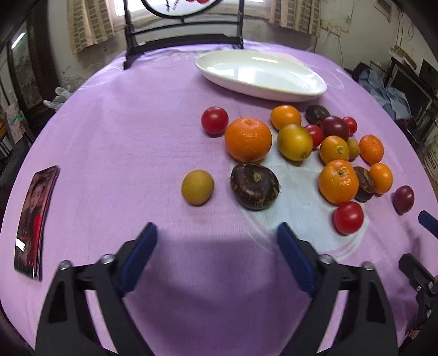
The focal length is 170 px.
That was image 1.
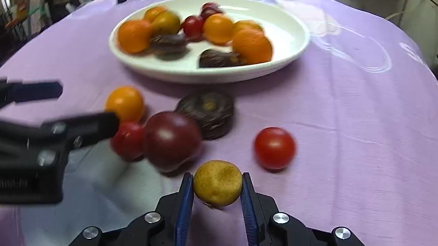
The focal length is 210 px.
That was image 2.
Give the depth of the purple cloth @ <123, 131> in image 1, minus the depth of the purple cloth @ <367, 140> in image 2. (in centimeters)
3.4 cm.
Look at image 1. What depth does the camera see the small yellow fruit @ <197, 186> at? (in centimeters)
Around 12.6 cm.
